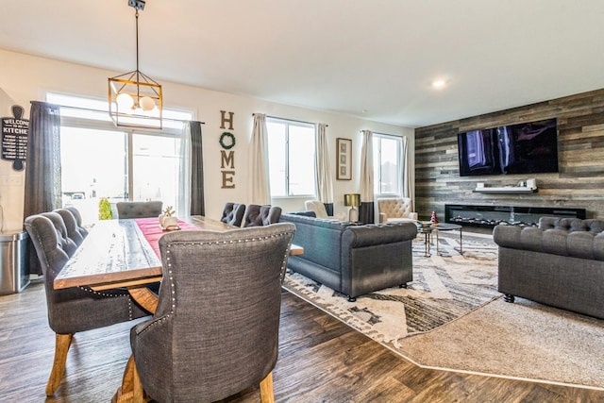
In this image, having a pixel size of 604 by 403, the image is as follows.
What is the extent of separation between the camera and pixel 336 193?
269 inches

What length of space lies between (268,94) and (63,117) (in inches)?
123

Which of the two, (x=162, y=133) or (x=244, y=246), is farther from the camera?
(x=162, y=133)

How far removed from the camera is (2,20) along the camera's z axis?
2979mm

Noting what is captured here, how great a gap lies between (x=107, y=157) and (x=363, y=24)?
3983mm

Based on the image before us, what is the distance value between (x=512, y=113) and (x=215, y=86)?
245 inches

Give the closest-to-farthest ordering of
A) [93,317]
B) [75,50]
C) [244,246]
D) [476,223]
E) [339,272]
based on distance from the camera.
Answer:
[244,246], [93,317], [339,272], [75,50], [476,223]

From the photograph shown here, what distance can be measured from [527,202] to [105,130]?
799 centimetres

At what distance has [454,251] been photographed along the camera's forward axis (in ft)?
16.5

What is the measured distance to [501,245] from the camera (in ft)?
9.35

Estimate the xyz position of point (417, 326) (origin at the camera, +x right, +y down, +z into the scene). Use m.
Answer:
(0.94, 1.01, 2.37)

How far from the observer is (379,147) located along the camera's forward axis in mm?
7809

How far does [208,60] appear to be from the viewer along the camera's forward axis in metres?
3.94

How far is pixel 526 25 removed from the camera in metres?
3.15

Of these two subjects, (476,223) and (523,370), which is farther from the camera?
(476,223)

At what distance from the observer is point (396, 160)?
813 cm

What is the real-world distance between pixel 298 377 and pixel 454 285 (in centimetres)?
238

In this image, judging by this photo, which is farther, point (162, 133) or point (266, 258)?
point (162, 133)

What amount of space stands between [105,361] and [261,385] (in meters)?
1.27

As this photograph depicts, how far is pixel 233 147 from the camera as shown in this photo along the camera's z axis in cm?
533

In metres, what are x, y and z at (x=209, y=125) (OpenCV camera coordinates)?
(-1.61, -1.31, 5.06)

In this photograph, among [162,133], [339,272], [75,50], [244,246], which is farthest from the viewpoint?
[162,133]

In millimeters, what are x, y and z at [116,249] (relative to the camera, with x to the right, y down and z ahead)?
(-1146, 298, 1804)
